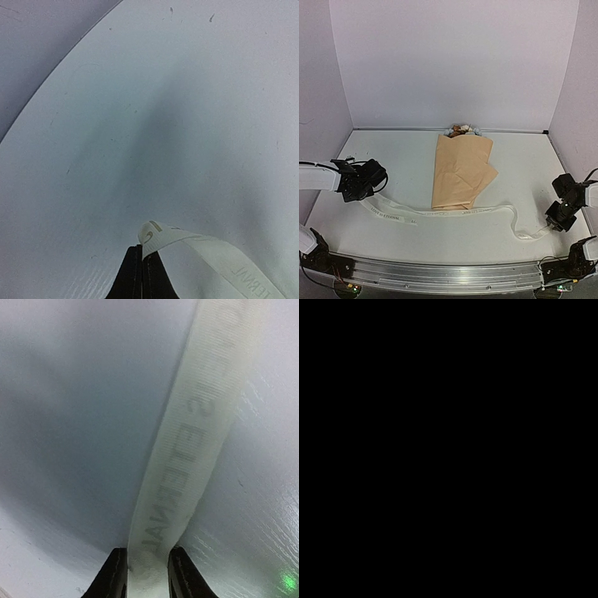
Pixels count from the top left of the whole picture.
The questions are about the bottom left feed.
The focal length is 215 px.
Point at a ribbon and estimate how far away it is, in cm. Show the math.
Position in the image: (195, 442)
Opposite edges: (156, 436), (218, 455)
Apparent size = √((218 - 156)² + (455 - 436)²) = 65 px
Real size ≈ 2.4 cm
Distance = focal length · real size / apparent size = 215 · 2.4 / 65 = 7.9 cm
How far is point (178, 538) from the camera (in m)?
0.089
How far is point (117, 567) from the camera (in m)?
0.074
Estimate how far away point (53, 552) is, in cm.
9.8
